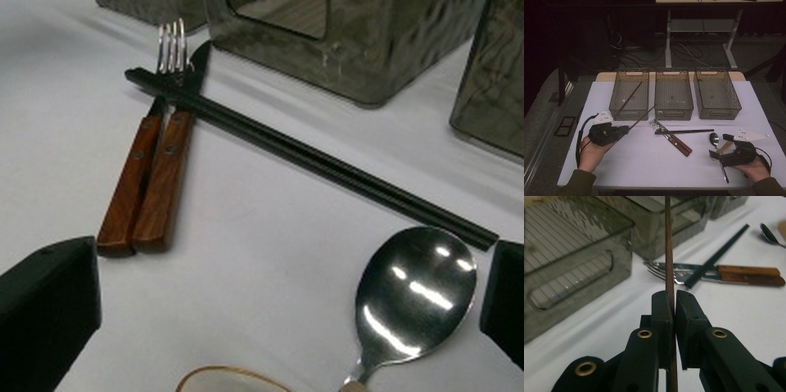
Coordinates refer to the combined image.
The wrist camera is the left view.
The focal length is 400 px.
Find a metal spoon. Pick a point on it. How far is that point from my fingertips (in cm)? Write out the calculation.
Where the fingertips would meet: at (280, 243), depth ≈ 11.2 cm
Metal spoon: at (415, 295), depth ≈ 13.6 cm
Ahead = object depth − fingertip depth = 13.6 − 11.2 = 2.4 cm
Right of the fingertips ≈ 4.8 cm
Down from the fingertips ≈ 1.9 cm
Total distance = √(ahead² + right² + down²) = √(2.4² + 4.8² + 1.9²) = 5.7 cm
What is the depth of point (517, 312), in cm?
7.8
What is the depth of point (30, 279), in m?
0.064
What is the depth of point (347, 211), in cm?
17.8
